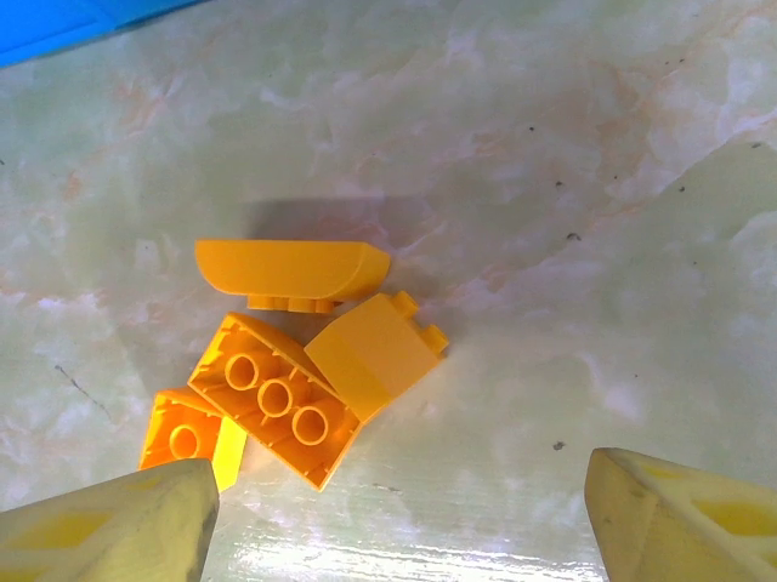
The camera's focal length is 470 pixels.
fingertip-to-yellow-orange lego near <284, 275> distance: 8.4 cm
